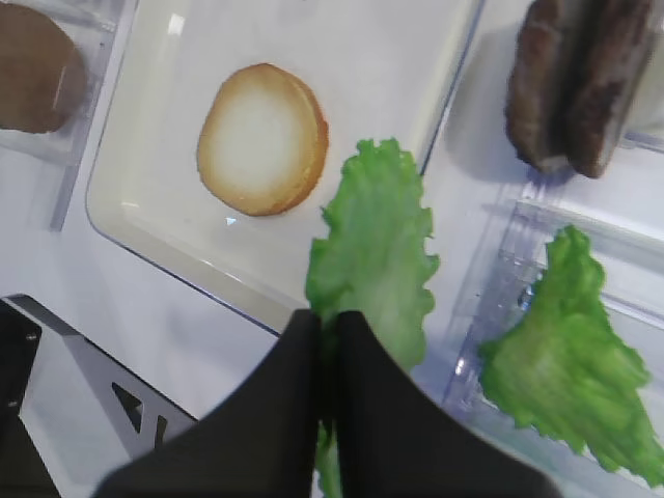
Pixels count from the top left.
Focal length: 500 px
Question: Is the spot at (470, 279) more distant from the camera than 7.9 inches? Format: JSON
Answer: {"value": true}

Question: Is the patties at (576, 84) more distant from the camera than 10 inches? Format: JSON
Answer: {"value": false}

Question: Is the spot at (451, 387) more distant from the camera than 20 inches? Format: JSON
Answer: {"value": false}

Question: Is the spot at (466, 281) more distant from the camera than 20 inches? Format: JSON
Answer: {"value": false}

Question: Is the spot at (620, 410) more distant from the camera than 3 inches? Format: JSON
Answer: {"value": true}

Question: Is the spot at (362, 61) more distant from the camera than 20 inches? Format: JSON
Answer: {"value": false}

